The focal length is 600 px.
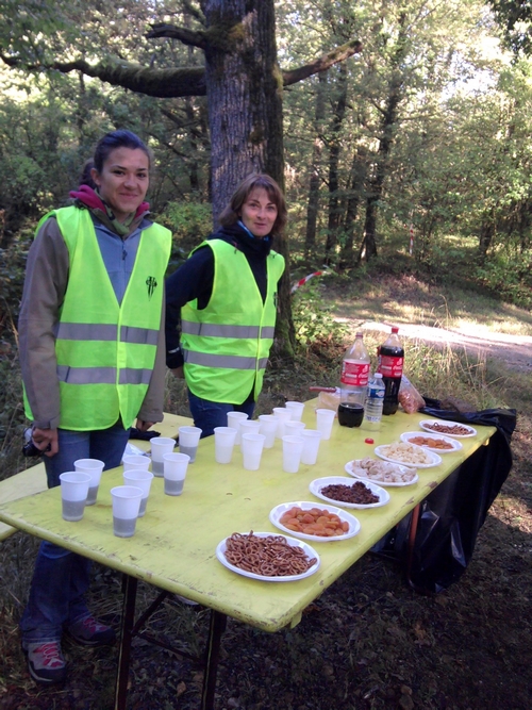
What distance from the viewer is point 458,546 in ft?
11.8

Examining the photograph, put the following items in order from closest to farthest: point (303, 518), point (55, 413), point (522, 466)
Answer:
point (303, 518) → point (55, 413) → point (522, 466)

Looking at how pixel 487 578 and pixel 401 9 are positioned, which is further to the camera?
pixel 401 9

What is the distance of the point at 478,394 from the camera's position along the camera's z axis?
6594mm

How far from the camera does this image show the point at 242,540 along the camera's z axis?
5.72 ft

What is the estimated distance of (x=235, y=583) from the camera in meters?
1.57

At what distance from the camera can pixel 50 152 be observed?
1686 cm

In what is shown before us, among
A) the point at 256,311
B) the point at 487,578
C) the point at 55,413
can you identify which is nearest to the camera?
the point at 55,413

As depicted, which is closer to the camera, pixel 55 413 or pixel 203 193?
pixel 55 413

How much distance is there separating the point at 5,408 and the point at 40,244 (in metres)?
3.12

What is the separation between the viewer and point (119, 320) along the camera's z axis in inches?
96.3

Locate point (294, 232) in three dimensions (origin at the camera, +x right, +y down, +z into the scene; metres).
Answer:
(0.98, -4.25, 20.81)

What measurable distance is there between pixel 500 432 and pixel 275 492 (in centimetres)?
184

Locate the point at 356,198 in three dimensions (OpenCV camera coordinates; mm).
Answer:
(2890, -4968, 19031)

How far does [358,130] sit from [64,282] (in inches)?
694

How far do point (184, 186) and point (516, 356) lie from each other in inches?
522

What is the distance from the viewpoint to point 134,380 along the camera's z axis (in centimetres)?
257

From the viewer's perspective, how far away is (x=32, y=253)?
2.28 metres

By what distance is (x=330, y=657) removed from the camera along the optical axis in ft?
9.75

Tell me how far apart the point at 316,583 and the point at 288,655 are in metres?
1.59

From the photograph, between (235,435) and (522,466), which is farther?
(522,466)

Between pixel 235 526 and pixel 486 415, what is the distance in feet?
7.25

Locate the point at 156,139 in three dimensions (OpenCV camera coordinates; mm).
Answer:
(-3276, -6457, 18000)
